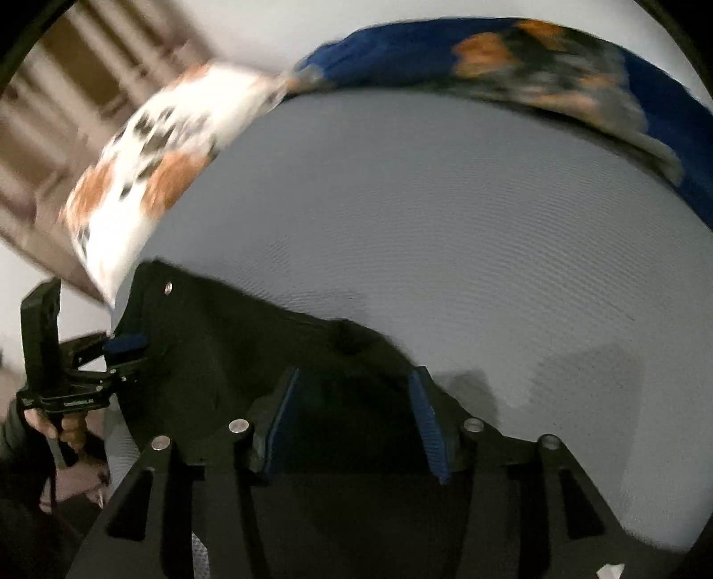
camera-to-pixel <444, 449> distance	3 inches
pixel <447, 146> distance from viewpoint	9 inches
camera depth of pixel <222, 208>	13 inches
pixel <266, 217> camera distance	11 inches
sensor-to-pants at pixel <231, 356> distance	7 inches
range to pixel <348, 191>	9 inches
